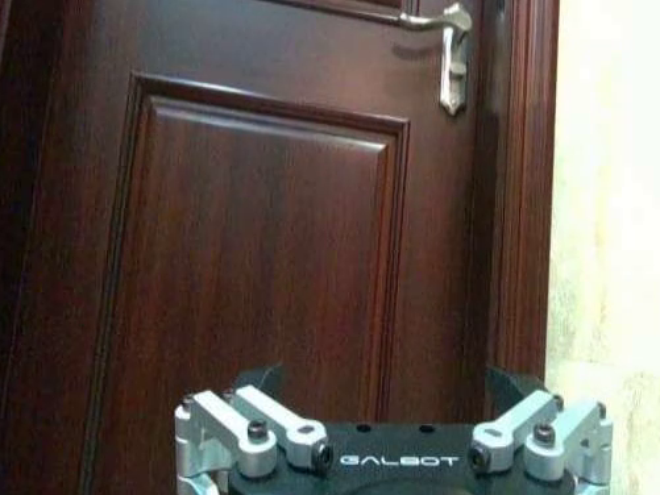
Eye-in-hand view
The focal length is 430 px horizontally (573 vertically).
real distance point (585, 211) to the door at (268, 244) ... 0.485 metres
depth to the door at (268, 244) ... 0.687 metres
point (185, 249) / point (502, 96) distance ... 0.519 metres
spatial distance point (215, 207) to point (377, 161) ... 0.265 metres
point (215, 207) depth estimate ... 0.690 metres
